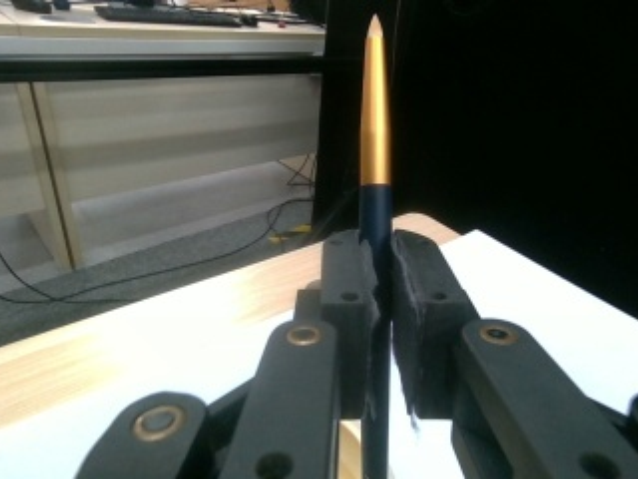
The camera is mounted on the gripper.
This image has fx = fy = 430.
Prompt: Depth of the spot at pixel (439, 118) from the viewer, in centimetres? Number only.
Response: 123.3

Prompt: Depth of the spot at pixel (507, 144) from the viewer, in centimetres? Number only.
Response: 105.2

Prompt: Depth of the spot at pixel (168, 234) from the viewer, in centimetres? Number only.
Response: 171.5

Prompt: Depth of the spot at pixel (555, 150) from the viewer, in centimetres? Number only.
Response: 94.7

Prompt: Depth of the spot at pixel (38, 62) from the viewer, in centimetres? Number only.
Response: 77.8

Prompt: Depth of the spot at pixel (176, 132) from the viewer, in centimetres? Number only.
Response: 144.6

